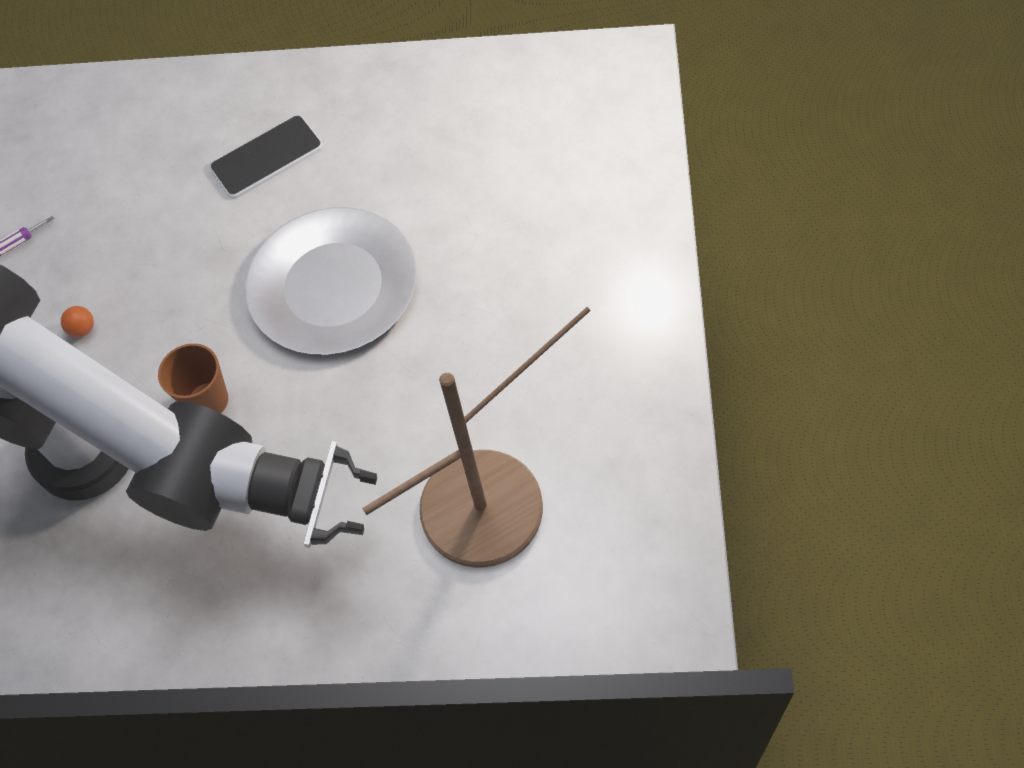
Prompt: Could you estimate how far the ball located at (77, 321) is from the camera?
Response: Looks like 1.55 m.

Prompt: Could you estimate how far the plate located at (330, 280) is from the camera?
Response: Looks like 1.58 m.

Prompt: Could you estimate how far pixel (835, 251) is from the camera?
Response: Looks like 2.60 m.

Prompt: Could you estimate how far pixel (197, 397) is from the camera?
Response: Looks like 1.44 m.

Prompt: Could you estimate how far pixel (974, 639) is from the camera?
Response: Looks like 2.20 m.

